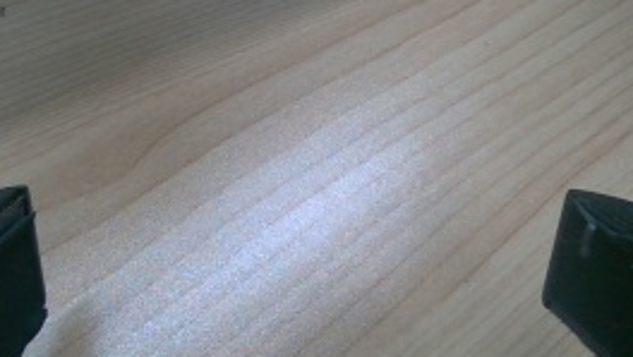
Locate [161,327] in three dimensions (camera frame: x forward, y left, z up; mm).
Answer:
(109, 34, -32)

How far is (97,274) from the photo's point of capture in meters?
0.11

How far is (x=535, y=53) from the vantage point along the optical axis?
0.18 meters

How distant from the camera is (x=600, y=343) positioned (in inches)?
3.30

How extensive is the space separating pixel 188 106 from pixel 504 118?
9.2 cm

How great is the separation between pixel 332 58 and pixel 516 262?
0.08m

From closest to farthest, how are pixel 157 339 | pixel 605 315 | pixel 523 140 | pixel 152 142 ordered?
pixel 605 315 < pixel 157 339 < pixel 152 142 < pixel 523 140

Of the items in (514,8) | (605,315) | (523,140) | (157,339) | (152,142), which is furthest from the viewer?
(514,8)

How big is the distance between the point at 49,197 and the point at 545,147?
0.446ft

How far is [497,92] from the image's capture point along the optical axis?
0.545 ft

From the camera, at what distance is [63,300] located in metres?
0.11

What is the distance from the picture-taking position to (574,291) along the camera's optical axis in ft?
0.29

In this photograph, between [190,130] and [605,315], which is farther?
[190,130]

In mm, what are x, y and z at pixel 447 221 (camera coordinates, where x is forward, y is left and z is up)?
(138, -33, -11)

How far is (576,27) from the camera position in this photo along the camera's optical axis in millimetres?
190

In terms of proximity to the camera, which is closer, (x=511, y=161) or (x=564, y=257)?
(x=564, y=257)

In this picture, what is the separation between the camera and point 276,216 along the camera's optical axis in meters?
0.13

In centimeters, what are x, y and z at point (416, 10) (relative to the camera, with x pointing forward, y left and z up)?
(17.9, -3.2, 5.5)

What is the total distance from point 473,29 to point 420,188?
68mm

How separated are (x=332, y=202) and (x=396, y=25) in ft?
0.23

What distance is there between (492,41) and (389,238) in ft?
0.28

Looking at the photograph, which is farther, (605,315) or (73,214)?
(73,214)

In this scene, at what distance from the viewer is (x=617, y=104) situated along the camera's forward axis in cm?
17.3
